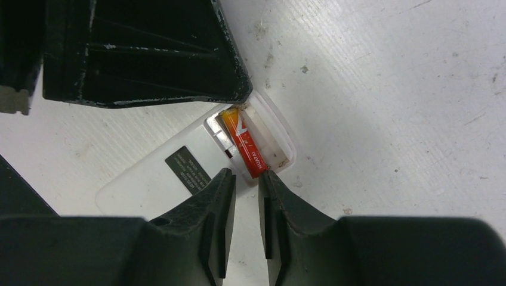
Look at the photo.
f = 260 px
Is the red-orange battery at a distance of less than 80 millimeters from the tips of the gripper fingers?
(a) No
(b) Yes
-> (b) Yes
